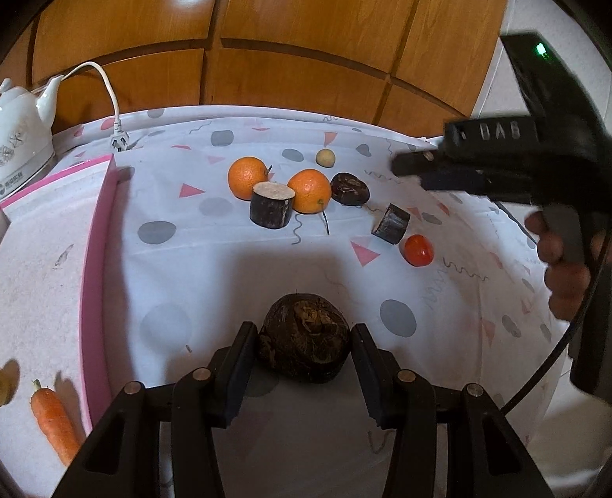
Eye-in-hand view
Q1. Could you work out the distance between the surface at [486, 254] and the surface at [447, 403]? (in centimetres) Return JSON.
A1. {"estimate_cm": 28.8}

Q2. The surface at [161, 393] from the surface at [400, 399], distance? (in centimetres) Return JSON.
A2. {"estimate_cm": 8.5}

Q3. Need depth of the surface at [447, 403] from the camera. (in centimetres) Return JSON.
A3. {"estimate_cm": 6.1}

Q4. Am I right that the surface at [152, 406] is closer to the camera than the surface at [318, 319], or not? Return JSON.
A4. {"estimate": true}

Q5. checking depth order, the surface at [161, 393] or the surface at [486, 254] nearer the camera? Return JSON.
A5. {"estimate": "surface at [161, 393]"}

